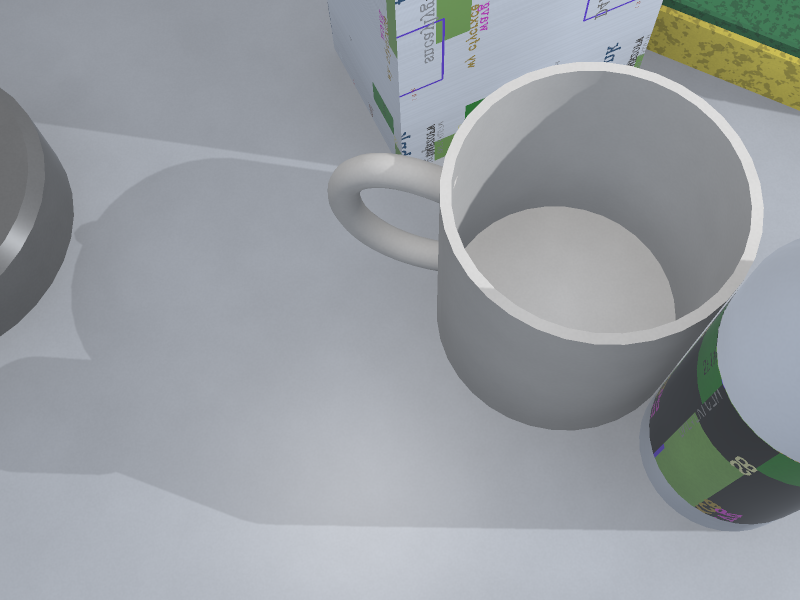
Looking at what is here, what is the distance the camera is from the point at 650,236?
31.3cm

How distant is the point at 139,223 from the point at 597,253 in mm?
165

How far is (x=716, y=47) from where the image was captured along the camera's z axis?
335 mm

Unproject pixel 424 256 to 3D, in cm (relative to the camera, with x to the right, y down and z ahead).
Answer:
(0.8, -1.4, 29.9)

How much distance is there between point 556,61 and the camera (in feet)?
1.039

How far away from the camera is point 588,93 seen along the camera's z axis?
0.264 meters

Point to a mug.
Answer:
(573, 237)

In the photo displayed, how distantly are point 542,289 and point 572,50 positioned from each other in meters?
0.083

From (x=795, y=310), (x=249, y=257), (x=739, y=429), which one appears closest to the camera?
(x=795, y=310)

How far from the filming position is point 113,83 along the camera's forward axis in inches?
14.07

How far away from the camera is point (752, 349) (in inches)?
7.83

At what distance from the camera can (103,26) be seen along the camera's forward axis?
0.368 m

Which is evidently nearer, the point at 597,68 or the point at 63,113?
the point at 597,68

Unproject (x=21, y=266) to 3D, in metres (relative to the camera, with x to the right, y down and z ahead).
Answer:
(-0.124, -0.011, 0.300)

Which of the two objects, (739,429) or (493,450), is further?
(493,450)

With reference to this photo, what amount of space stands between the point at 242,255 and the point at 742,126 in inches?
7.52

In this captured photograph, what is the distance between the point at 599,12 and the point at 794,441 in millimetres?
163

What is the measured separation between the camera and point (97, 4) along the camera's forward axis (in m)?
0.373
